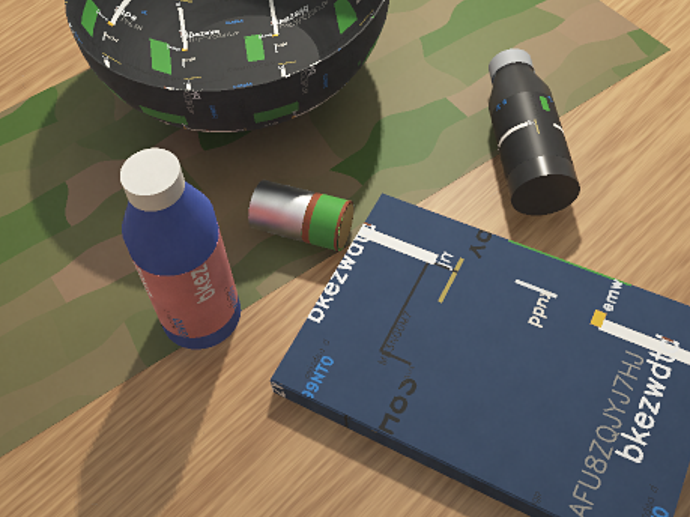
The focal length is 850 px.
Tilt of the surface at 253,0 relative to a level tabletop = 35°
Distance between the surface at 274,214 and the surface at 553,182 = 174 mm
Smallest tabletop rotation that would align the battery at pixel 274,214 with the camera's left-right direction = 19°
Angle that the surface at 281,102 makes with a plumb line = 11°
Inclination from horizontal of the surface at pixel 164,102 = 84°
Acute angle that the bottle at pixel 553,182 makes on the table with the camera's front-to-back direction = 1°
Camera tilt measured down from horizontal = 57°
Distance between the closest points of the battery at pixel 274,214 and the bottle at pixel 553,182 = 99 mm
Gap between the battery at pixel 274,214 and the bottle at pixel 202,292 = 38 mm
